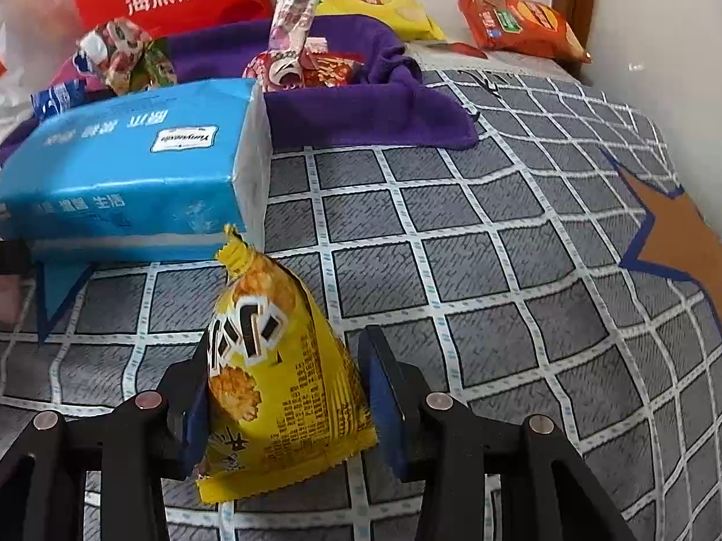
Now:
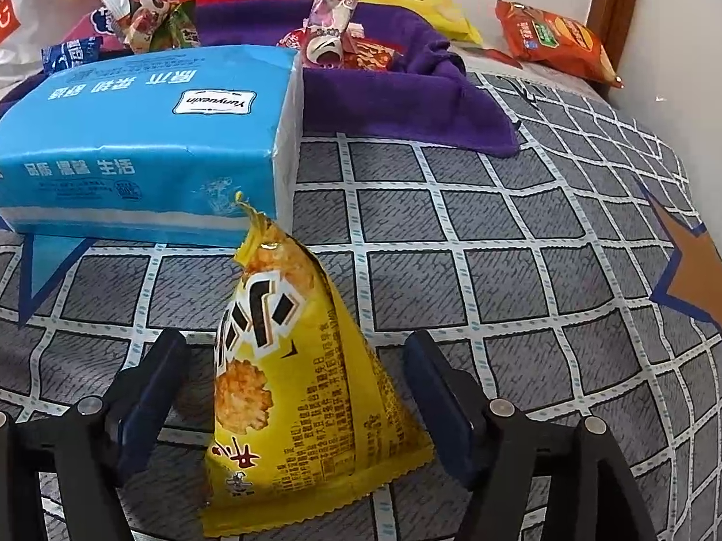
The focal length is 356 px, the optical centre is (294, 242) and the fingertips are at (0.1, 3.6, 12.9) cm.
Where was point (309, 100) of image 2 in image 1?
[275, 121]
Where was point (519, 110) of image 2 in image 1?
[480, 101]
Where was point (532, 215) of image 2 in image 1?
[491, 200]
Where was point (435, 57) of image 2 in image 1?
[389, 64]
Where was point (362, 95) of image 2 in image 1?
[322, 110]
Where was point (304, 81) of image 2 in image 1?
[266, 106]
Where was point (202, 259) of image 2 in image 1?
[191, 271]
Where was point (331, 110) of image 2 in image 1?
[296, 126]
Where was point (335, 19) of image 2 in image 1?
[292, 41]
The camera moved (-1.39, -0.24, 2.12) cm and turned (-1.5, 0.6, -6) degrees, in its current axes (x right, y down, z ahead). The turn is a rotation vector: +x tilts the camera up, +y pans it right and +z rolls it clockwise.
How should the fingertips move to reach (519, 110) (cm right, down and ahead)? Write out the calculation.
Same point in image 1: (480, 101)
Lens distortion: too large to triangulate
Depth ≈ 21.4 cm
Right of the camera ≈ 16.9 cm
Down from the camera ≈ -9.9 cm
From the fingertips = (right, down, depth) − fingertips = (16.9, -9.9, 21.4) − (0.1, 3.6, 12.9) = (16.8, -13.5, 8.5) cm
Between the fingers? no
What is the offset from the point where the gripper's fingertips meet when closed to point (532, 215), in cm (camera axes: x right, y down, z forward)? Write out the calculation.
Same point in image 1: (491, 200)
Lens distortion: too large to triangulate
Depth ≈ 15.2 cm
Right of the camera ≈ 12.2 cm
Down from the camera ≈ -1.4 cm
From the fingertips = (right, down, depth) − fingertips = (12.2, -1.4, 15.2) − (0.1, 3.6, 12.9) = (12.1, -5.0, 2.3) cm
Between the fingers? no
